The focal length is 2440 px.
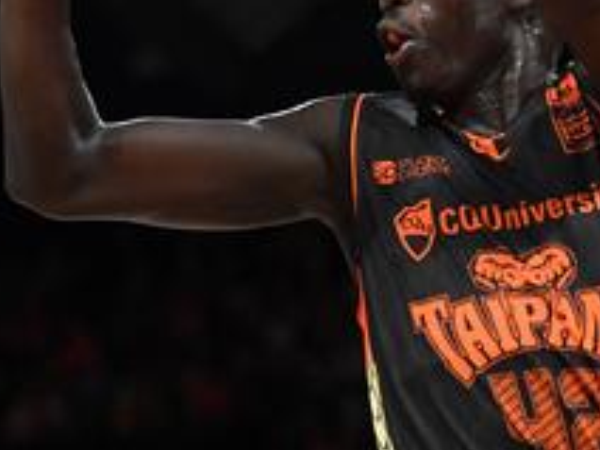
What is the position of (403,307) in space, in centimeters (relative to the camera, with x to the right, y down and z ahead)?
(15, 12, 355)

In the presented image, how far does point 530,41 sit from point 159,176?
2.03 ft

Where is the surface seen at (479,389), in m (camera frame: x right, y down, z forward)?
(0.25, 0.23, 3.45)

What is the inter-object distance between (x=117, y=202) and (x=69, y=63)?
21 cm

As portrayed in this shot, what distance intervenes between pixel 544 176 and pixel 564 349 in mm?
281

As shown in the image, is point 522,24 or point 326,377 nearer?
point 522,24

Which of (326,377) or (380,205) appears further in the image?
(326,377)

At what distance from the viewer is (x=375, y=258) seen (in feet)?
11.9

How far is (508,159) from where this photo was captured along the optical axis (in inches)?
143

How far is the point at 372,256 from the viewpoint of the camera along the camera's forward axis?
3.63 metres

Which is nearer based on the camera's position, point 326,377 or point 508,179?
point 508,179

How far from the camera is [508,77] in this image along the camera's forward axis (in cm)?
372

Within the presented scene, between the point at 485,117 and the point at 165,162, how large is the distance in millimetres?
501

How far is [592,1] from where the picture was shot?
132 inches

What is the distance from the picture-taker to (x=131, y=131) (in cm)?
357

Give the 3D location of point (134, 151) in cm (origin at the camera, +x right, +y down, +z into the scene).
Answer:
(-24, -11, 357)

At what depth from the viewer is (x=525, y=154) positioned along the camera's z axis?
361cm

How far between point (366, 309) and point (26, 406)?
1404 centimetres

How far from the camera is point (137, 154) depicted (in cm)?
357

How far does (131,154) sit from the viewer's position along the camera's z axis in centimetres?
356

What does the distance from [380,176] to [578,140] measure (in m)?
0.30
